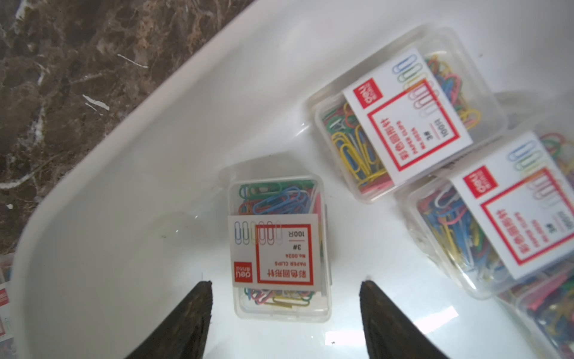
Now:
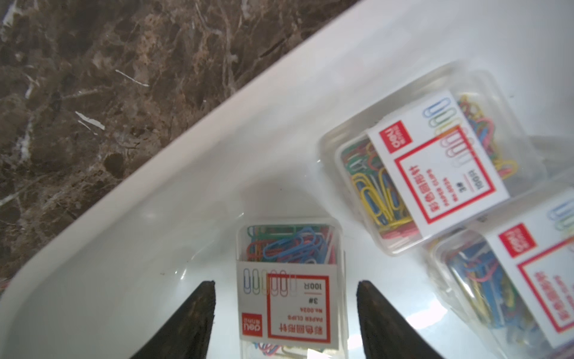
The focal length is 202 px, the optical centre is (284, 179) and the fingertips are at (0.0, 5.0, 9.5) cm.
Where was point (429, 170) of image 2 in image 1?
[398, 121]
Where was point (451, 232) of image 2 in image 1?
[423, 182]
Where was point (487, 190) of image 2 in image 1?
[452, 136]
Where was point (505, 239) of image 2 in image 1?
[469, 181]
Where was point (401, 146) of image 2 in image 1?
[373, 101]
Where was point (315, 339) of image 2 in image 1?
[300, 282]
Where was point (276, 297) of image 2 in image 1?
[264, 246]
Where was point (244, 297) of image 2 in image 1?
[235, 248]
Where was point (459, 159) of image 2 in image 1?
[426, 110]
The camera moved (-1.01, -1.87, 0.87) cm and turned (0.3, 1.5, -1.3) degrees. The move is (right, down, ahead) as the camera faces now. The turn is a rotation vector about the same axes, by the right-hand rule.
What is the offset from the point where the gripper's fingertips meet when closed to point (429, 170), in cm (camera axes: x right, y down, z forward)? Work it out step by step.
In image 1: (398, 121)
Lens distortion: small
Corrected for the turn = (398, 121) rotated by (-0.3, -1.5, 1.3) degrees = (392, 125)
Parallax in y = 125 - 170 = -45 px
Pixels from centre = 125 - 179 = -54 px
Depth = (focal length * move down - pixels from centre * move ahead) / parallax = (202 * (-1.87) - (-54) * 0.87) / (-45) = (-377.74 - (-46.98)) / (-45) = -330.76 / (-45) = 7.4 cm
Right of the camera = (x - centre x) * depth / focal length = (429 - 284) * 7.4 / 202 = 5.3 cm
Down from the camera = (y - centre y) * depth / focal length = (170 - 179) * 7.4 / 202 = -0.3 cm
Offset = (right, down, depth) - fingertips = (5.3, -0.3, 7.4) - (0.0, 5.0, 9.5) = (5.3, -5.3, -2.1) cm
Between the fingers? no
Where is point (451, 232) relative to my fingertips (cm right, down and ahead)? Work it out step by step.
In image 1: (423, 182)
Lens distortion: small
Corrected for the turn = (423, 182) rotated by (-0.3, -1.5, 1.3) degrees = (415, 186)
Parallax in y = 186 - 232 = -46 px
Pixels from centre = 186 - 179 = 7 px
Depth = (focal length * move down - pixels from centre * move ahead) / parallax = (202 * (-1.87) - 7 * 0.87) / (-46) = (-377.74 - 6.09) / (-46) = -383.83 / (-46) = 8.3 cm
Right of the camera = (x - centre x) * depth / focal length = (451 - 284) * 8.3 / 202 = 6.9 cm
Down from the camera = (y - centre y) * depth / focal length = (232 - 179) * 8.3 / 202 = 2.2 cm
Offset = (right, down, depth) - fingertips = (6.9, 2.2, 8.3) - (0.0, 5.0, 9.5) = (6.9, -2.8, -1.2) cm
Between the fingers? no
